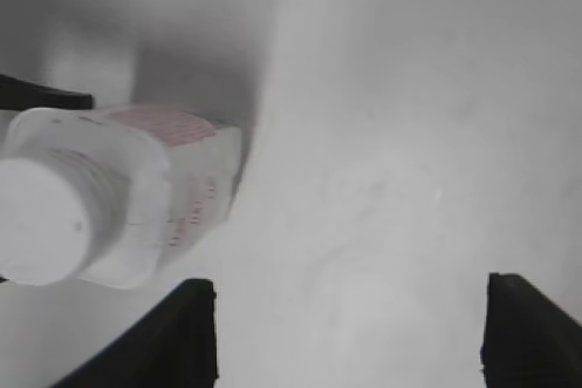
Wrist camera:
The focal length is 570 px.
**Question:** How far from the camera would you say the bottle at (156, 215) is?
**Answer:** The range from the camera to the bottle at (156, 215) is 19 centimetres.

**Question:** Move the jaws to point at the cap at (32, 217): how far each way?
**Answer:** To center the cap at (32, 217) on the tool axis, the gripper moves 9 centimetres to the left and 0 centimetres up.

**Question:** After a 2 centimetres push forward along its pointing axis, is the end effector still shy of the cap at (32, 217)?
**Answer:** yes

**Question:** What lateral offset do the fingertips have to make up to be aligned with the bottle at (156, 215)?
**Answer:** Measured sideways from the fingers, the position of the bottle at (156, 215) is 6 centimetres to the left.

